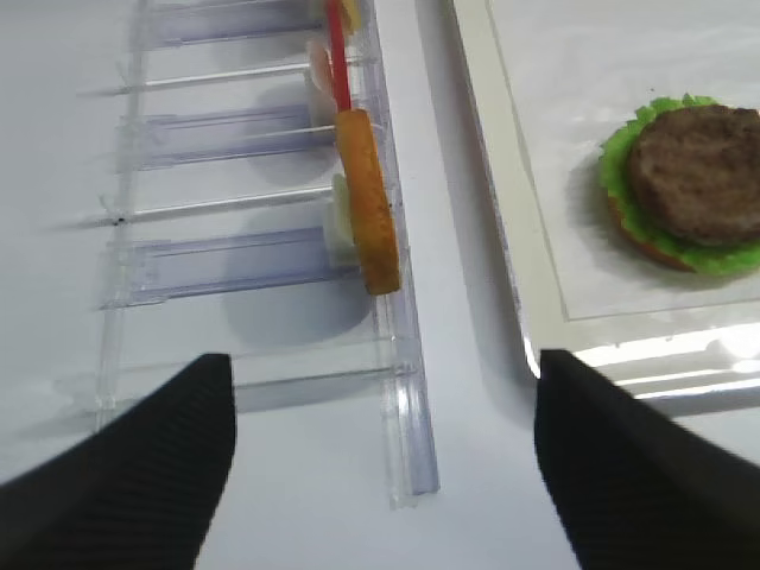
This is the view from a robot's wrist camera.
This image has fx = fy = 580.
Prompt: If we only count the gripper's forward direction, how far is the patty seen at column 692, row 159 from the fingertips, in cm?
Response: 21.9

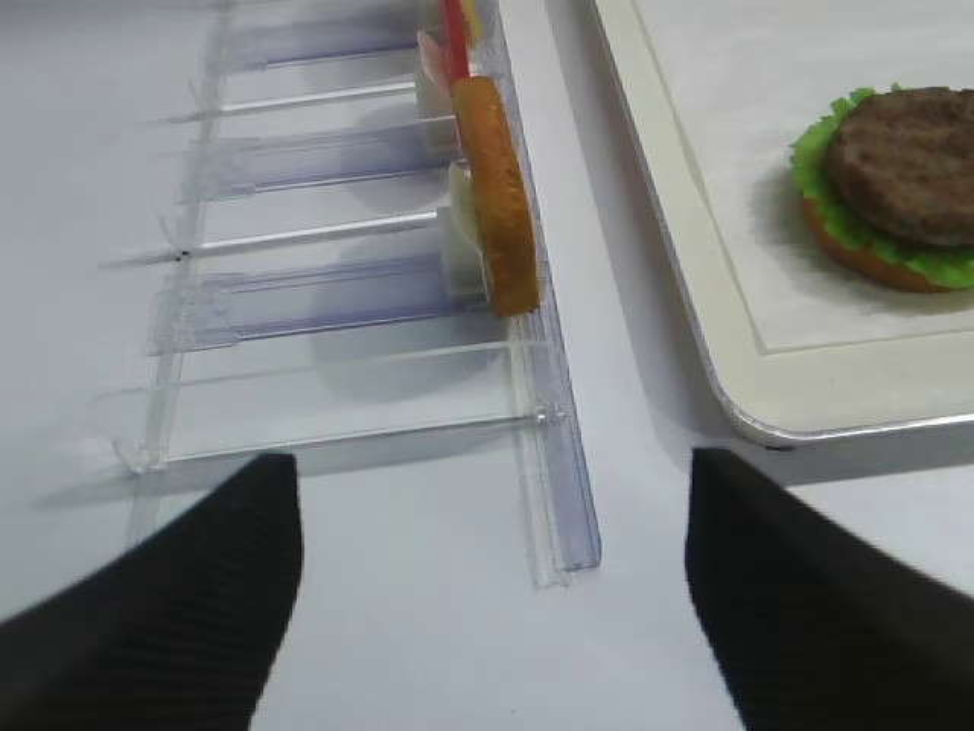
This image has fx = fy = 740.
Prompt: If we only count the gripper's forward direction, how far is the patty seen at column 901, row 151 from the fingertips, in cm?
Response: 22.4

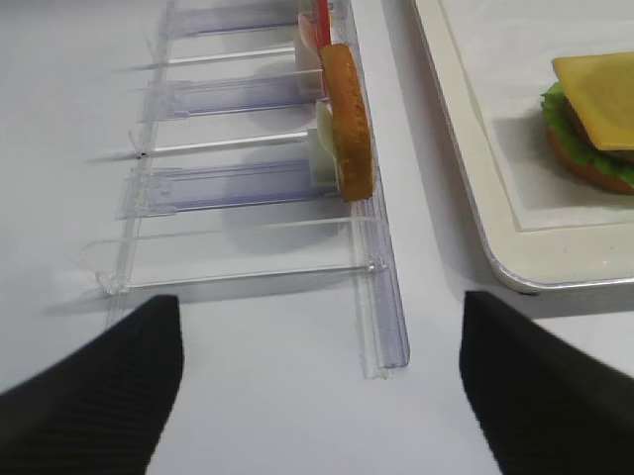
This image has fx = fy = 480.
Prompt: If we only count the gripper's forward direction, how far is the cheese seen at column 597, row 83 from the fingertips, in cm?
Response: 22.5

